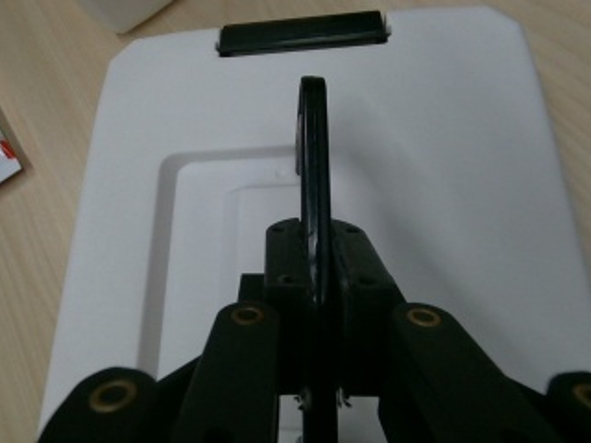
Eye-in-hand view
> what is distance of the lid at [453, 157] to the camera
The range from the camera to the lid at [453, 157] is 0.164 m.
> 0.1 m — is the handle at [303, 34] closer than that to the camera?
no
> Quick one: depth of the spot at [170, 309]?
Judging by eye, the spot at [170, 309] is 0.168 m from the camera.
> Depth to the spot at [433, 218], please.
The spot at [433, 218] appears at a camera distance of 0.160 m.
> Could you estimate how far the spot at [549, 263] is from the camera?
Relative to the camera, the spot at [549, 263] sits at a depth of 0.151 m.
